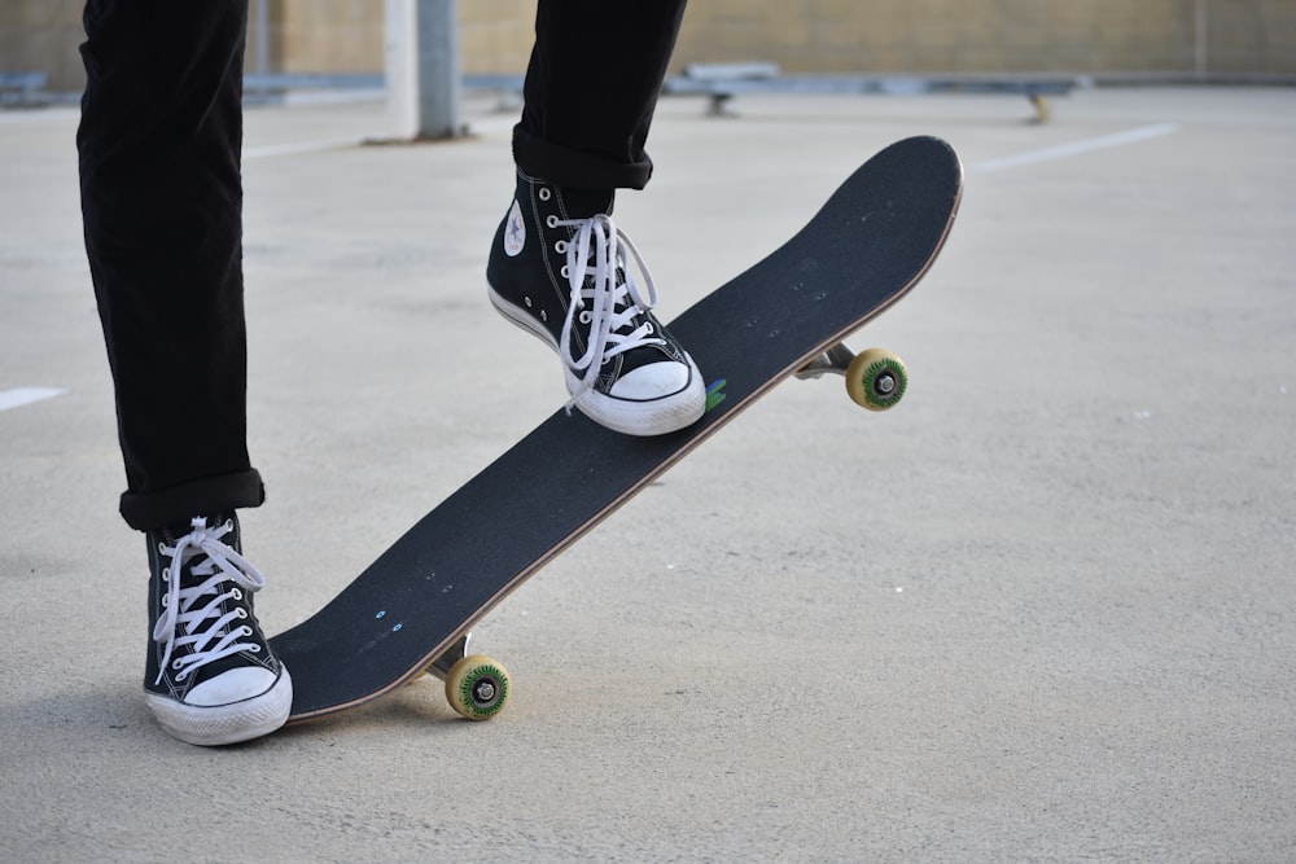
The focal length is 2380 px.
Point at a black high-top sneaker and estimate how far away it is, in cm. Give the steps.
Location: (592, 308)
Edge pixels: (517, 174), (670, 430)
Span in the image = sqrt((670 - 517)^2 + (430 - 174)^2) = 298 px
Actual span: about 25.3 cm
Depth = focal length * actual span / span in the image = 2380 * 25.3 / 298 = 202.1 cm
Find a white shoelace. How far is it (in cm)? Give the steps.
Location: (603, 297)
Edge pixels: (569, 408), (603, 214)
Span in the image = sqrt((603 - 569)^2 + (408 - 214)^2) = 197 px
Actual span: about 16.6 cm
Depth = focal length * actual span / span in the image = 2380 * 16.6 / 197 = 200.5 cm
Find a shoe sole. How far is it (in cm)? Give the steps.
Location: (611, 407)
Edge pixels: (486, 288), (691, 425)
Span in the image = sqrt((691 - 486)^2 + (425 - 288)^2) = 247 px
Actual span: about 20.4 cm
Depth = focal length * actual span / span in the image = 2380 * 20.4 / 247 = 196.6 cm
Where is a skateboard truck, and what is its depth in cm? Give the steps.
Location: (862, 375)
Edge pixels: (811, 360), (907, 387)
Span in the image = sqrt((907 - 811)^2 + (387 - 360)^2) = 100 px
Actual span: about 8.8 cm
Depth = focal length * actual span / span in the image = 2380 * 8.8 / 100 = 209.4 cm
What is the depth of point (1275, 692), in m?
1.975
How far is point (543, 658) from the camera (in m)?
2.079
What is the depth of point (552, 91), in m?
1.957
